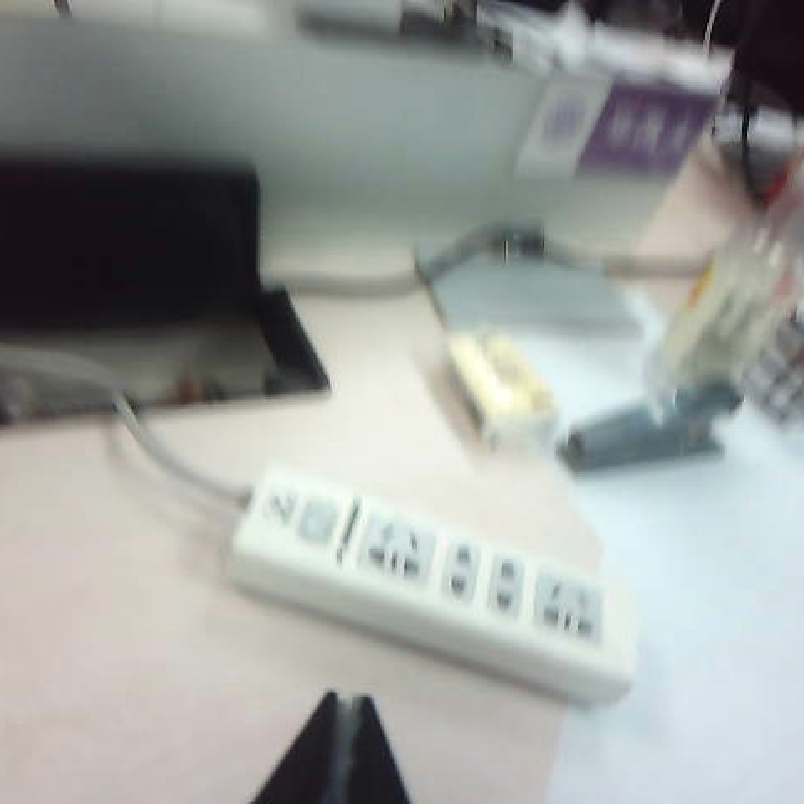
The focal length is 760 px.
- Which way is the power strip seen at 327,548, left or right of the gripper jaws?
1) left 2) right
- 1) left
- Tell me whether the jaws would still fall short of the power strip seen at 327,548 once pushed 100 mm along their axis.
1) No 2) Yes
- 2) Yes
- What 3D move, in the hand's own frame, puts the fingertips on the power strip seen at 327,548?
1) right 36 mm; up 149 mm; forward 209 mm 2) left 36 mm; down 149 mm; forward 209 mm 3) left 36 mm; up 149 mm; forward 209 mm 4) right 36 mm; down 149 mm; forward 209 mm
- 2) left 36 mm; down 149 mm; forward 209 mm
